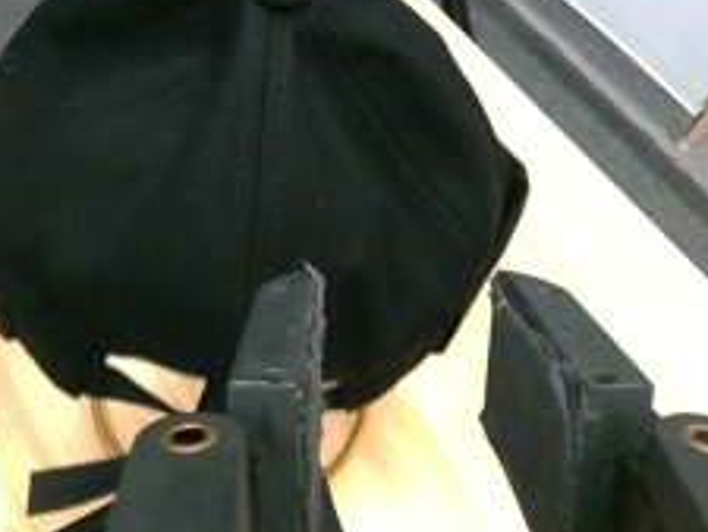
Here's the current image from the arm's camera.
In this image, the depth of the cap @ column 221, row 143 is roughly 180 millimeters.
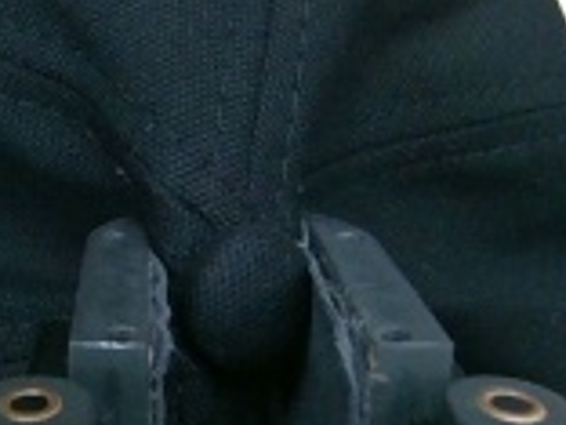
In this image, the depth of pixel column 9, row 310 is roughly 113 millimeters.
